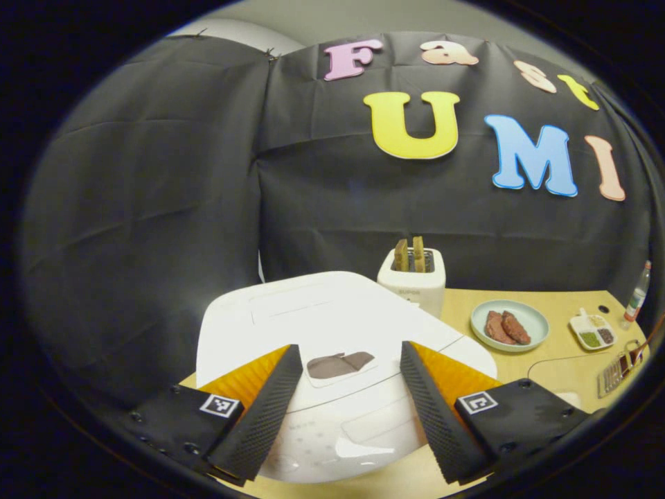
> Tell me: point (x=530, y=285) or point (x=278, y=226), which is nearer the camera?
point (x=530, y=285)
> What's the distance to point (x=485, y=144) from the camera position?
20.7 inches
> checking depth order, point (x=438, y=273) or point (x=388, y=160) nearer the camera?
point (x=438, y=273)
